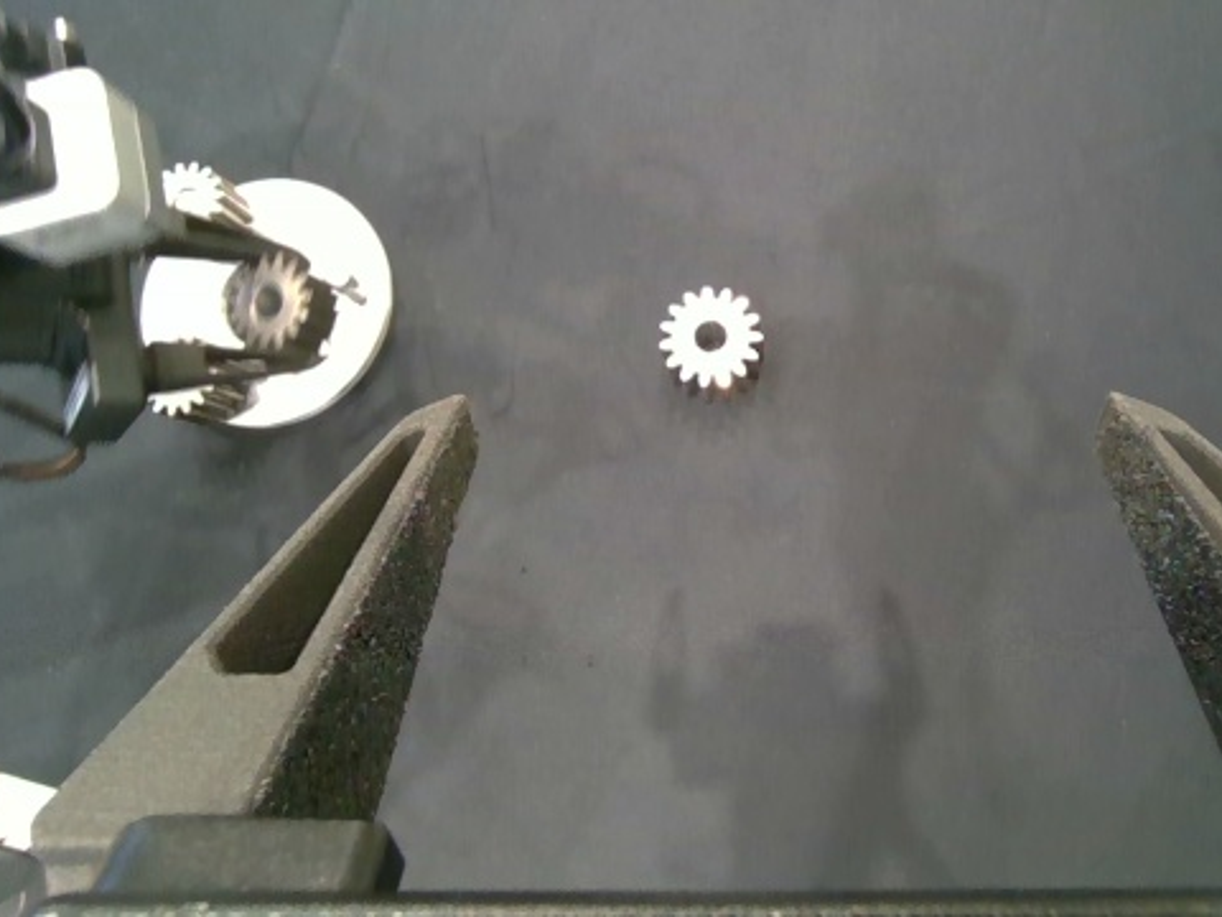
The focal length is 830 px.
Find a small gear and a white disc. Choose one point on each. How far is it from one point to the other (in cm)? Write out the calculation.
Small gear: at (711, 342), depth ≈ 42.1 cm
White disc: at (304, 215), depth ≈ 44.9 cm
Difference across the image ≈ 23.4 cm
Depth difference = 44.9 - 42.1 = 2.8 cm
Total distance = √(difference across the image² + depth difference²) = √(23.4² + 2.8²) = 23.6 cm
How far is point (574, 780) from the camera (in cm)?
40.1
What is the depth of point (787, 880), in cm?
38.6
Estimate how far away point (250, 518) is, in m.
0.434
